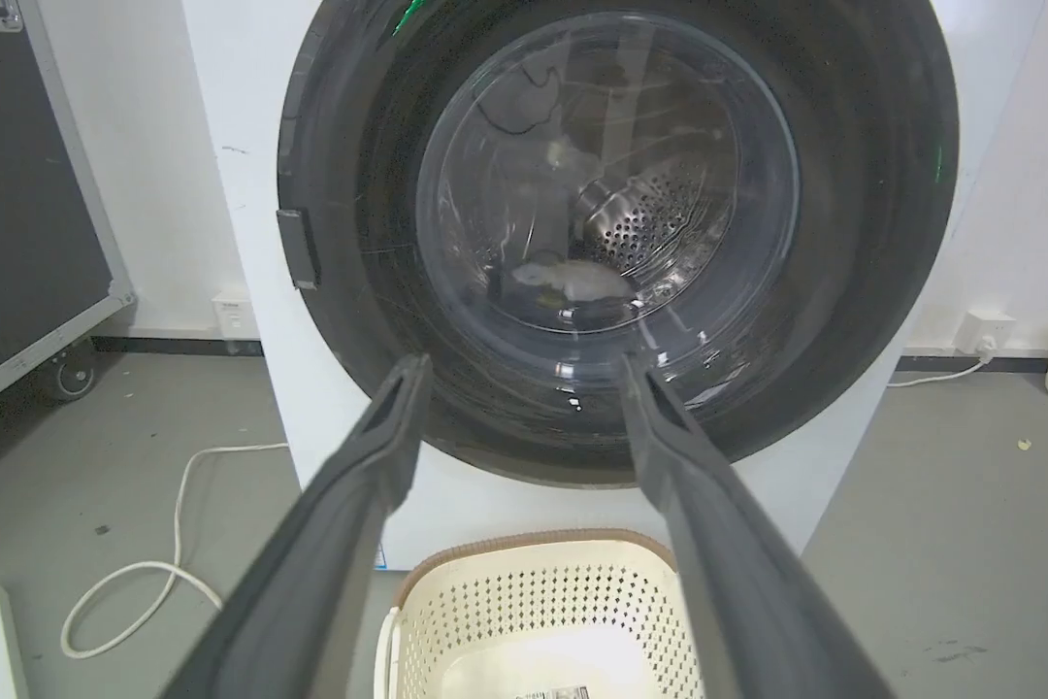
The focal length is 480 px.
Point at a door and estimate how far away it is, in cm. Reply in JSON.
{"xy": [882, 194], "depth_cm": 33.3}
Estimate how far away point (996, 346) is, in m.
1.032
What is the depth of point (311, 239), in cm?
36.3
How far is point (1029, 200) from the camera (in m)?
0.914
